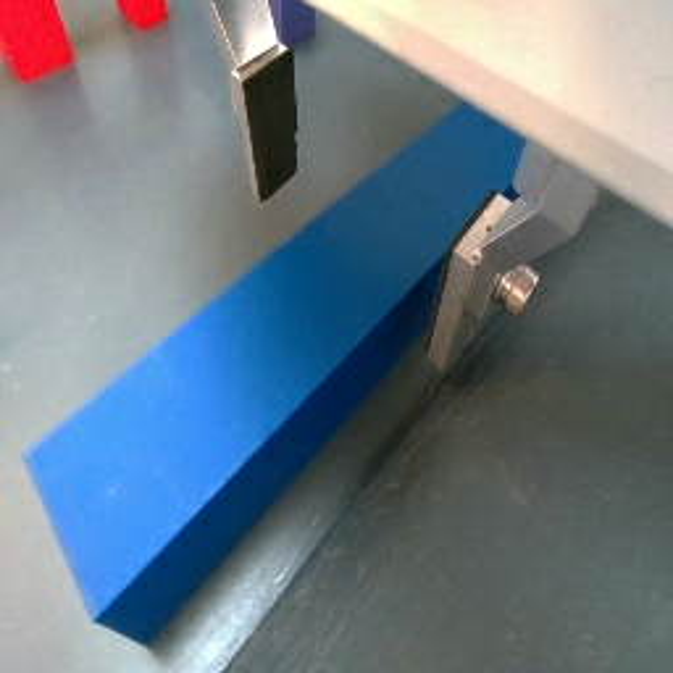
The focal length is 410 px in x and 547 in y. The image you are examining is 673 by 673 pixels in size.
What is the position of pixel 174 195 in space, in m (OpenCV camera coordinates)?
(-0.073, -0.050, 0.194)

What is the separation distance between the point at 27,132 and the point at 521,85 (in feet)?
0.783

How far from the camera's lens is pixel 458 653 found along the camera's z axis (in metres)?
0.078

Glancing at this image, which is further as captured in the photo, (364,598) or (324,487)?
(324,487)

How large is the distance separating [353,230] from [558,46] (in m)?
0.082

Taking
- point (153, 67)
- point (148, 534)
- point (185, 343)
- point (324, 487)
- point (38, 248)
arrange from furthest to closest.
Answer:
point (153, 67), point (38, 248), point (324, 487), point (185, 343), point (148, 534)

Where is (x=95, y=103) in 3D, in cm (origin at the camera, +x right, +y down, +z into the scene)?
(-12.7, -9.5, 22.2)

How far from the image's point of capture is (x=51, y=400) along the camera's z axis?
14.5cm

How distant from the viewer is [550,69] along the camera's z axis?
6.3cm

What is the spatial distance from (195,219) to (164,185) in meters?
0.025

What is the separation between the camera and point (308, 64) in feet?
0.824

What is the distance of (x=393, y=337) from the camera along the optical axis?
140mm

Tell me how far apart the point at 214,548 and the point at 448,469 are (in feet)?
0.220

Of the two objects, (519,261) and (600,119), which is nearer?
(600,119)

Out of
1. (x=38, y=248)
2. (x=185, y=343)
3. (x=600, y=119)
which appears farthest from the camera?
(x=38, y=248)

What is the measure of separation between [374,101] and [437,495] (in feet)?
0.614

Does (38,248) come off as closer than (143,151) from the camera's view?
Yes

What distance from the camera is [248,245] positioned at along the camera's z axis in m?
0.183

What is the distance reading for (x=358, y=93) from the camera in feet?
0.791

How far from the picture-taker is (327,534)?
4.75 inches

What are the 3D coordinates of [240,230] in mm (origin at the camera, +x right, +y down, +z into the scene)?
(-40, -36, 187)

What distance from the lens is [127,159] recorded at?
20.4 cm
